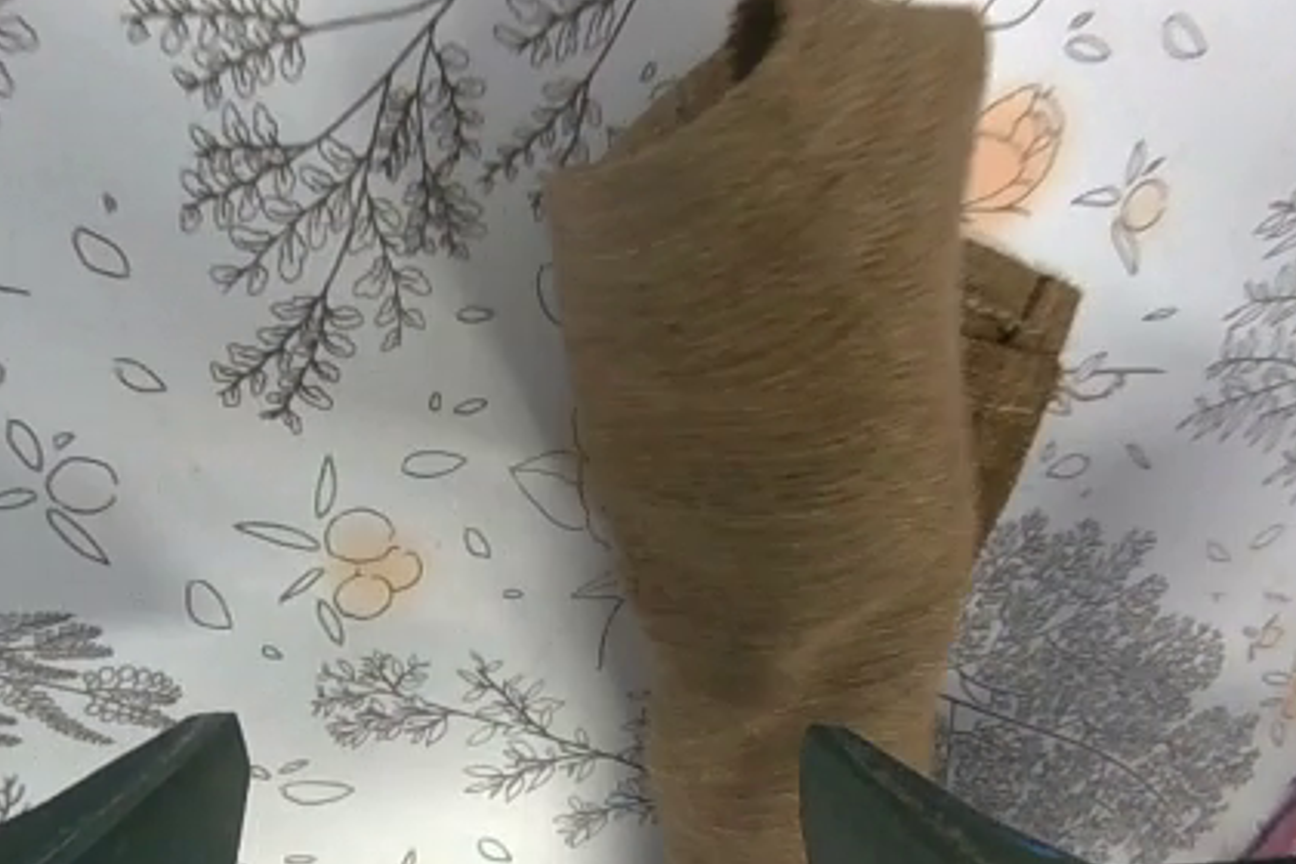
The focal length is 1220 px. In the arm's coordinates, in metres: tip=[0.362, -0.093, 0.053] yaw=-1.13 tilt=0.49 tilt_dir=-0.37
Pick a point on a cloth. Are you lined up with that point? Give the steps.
Cloth: pixel (794, 523)
Where the gripper would land: (431, 608)
Error right in the image ≈ 0.034 m
Error up in the image ≈ 0.027 m
Image right, in the arm's axes = (cos(yaw), sin(yaw)) = (cos(-1.13), sin(-1.13)) = (0.427, -0.904)
Image up, in the arm's axes = (-sin(yaw), cos(yaw)) = (0.904, 0.427)
Move = error right · image right + error up · image up = 0.034 · (0.427, -0.904) + 0.027 · (0.904, 0.427) = (0.039, -0.019) m
Target = tip + move = (0.362, -0.093) + (0.039, -0.019) = (0.401, -0.112) m
Distance to move = √(0.039² + (-0.019)²) = 0.043 m
Lined up (within 0.02 m)? 0.043 ≥ 0.02, so no
